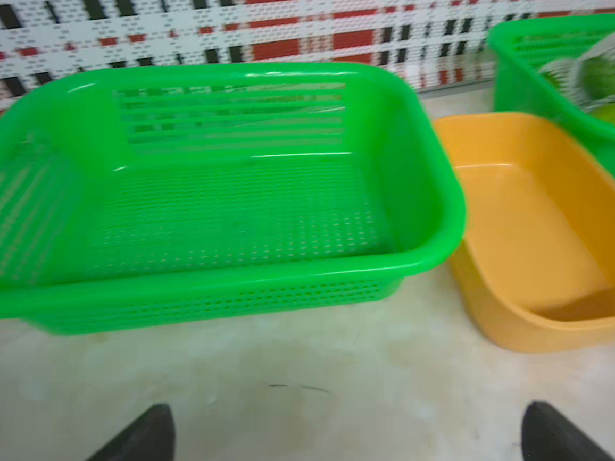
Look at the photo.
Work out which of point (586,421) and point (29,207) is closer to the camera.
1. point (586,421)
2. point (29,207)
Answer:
1.
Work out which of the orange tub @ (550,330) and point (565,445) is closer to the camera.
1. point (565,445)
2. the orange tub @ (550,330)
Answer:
1.
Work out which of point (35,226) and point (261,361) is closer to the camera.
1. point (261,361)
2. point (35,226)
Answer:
1.
